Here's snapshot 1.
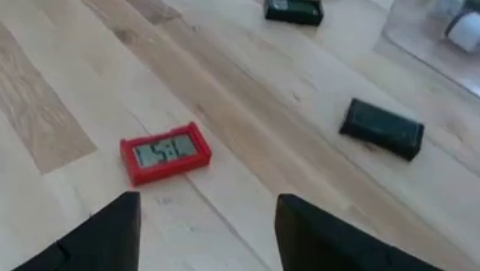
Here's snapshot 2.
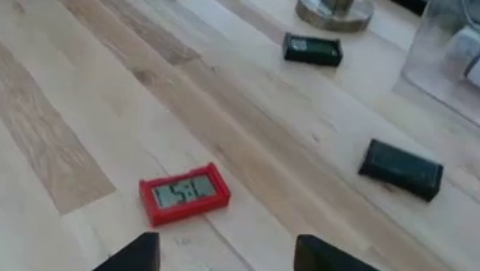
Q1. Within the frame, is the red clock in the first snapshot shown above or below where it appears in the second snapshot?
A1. Above.

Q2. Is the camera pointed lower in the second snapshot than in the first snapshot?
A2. No.

